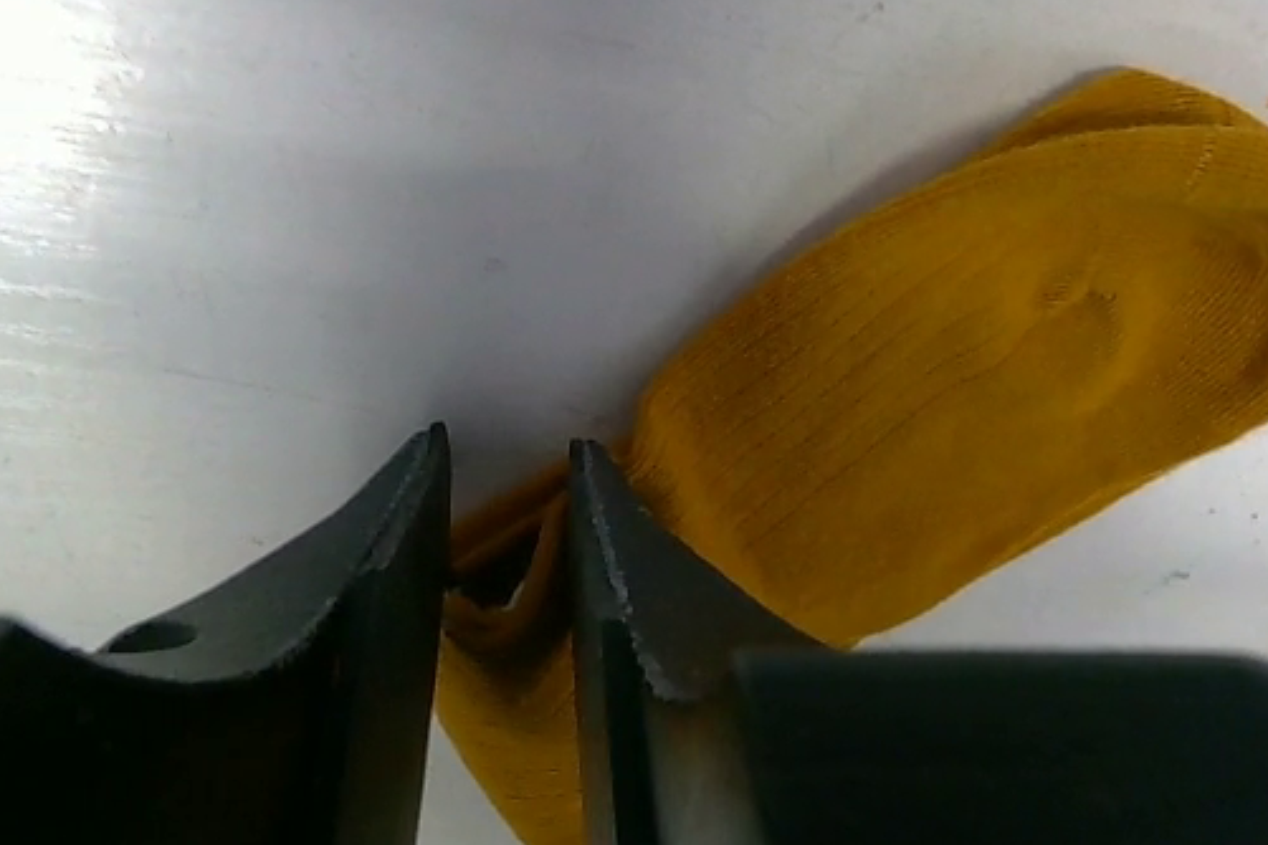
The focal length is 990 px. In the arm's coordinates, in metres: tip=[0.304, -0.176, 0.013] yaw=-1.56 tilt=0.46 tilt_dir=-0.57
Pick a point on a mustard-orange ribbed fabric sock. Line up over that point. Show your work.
Mustard-orange ribbed fabric sock: pixel (1117, 289)
Where the gripper would land: (500, 438)
Error right in the picture: about 0.101 m
Error up in the picture: about 0.017 m
Picture right, in the arm's axes = (cos(yaw), sin(yaw)) = (cos(-1.56), sin(-1.56)) = (0.011, -1.000)
Picture up, in the arm's axes = (-sin(yaw), cos(yaw)) = (1.000, 0.011)
Move = error right * picture right + error up * picture up = 0.101 * (0.011, -1.000) + 0.017 * (1.000, 0.011) = (0.018, -0.101) m
Goal = tip + move = (0.304, -0.176) + (0.018, -0.101) = (0.322, -0.277) m
Distance to move = sqrt(0.018^2 + (-0.101)^2) = 0.103 m
Lined up before moving (within 0.02 m)? 0.103 >= 0.02, so no
